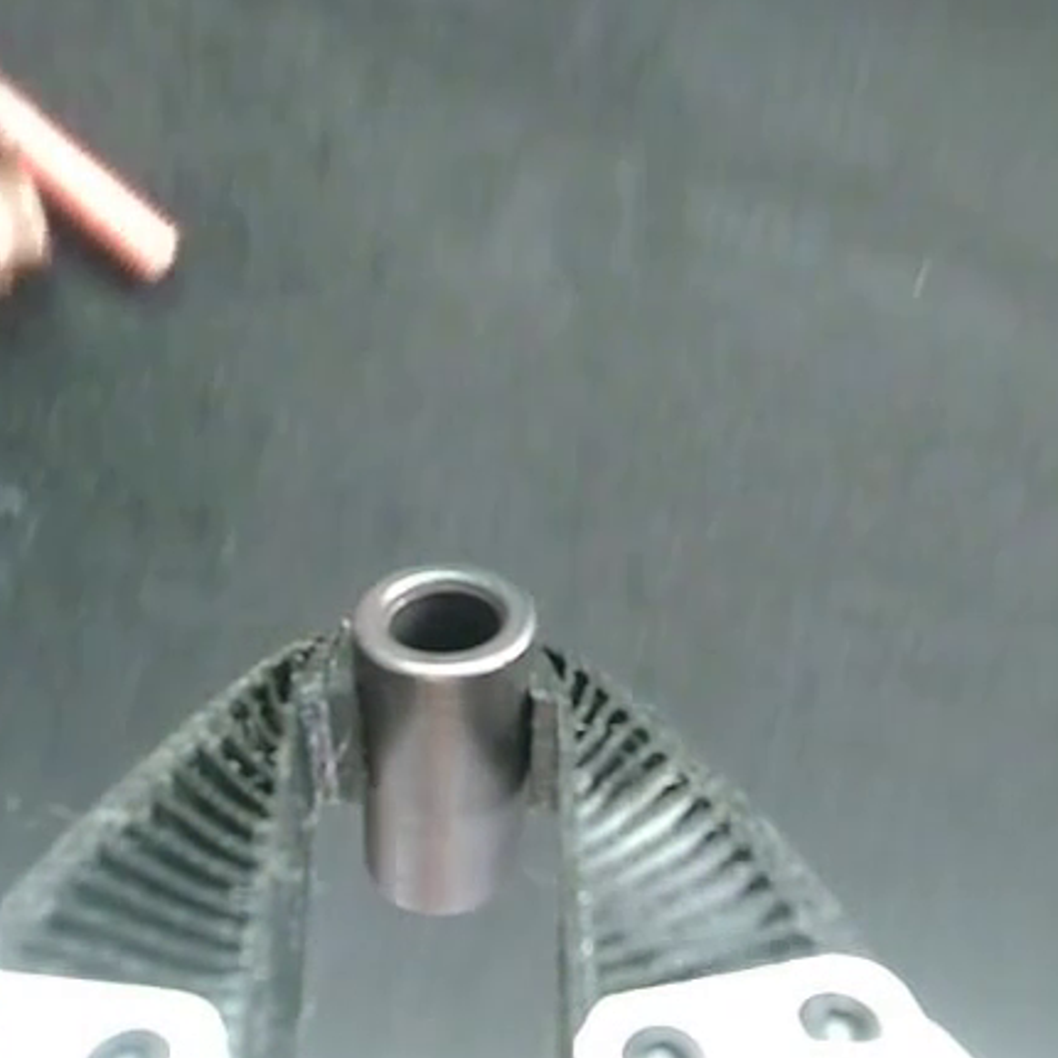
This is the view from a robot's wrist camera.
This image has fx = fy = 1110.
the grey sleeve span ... 4 cm
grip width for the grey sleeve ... 2 cm
